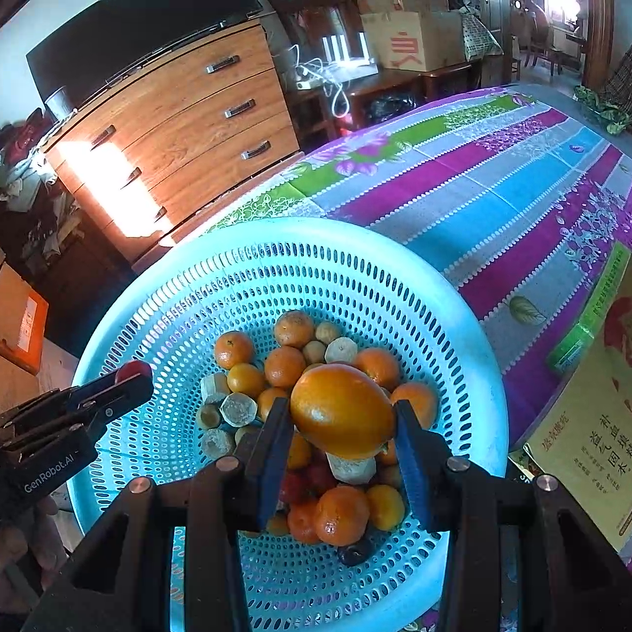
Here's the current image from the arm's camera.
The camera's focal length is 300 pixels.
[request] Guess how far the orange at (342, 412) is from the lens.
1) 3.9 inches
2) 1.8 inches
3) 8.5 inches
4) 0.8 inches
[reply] 1
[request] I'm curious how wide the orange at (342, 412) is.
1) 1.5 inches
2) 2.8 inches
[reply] 1
